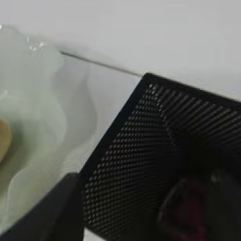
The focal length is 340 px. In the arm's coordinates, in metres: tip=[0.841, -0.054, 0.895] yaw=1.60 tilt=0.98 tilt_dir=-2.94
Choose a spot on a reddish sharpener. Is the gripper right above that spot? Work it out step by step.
Reddish sharpener: pixel (186, 213)
Spot straight below the gripper: (180, 233)
Offset right in the image ≈ 0.004 m
Offset up in the image ≈ 0.011 m
Image right, in the arm's axes = (cos(yaw), sin(yaw)) = (cos(1.60), sin(1.60)) = (-0.029, 1.000)
Image up, in the arm's axes = (-sin(yaw), cos(yaw)) = (-1.000, -0.029)
Move = offset right · image right + offset up · image up = 0.004 · (-0.029, 1.000) + 0.011 · (-1.000, -0.029) = (-0.011, 0.004) m
Goal = tip + move = (0.841, -0.054) + (-0.011, 0.004) = (0.830, -0.050) m
Distance to move = √((-0.011)² + 0.004²) = 0.012 m
Lined up (within 0.02 m)? 0.012 < 0.02, so yes
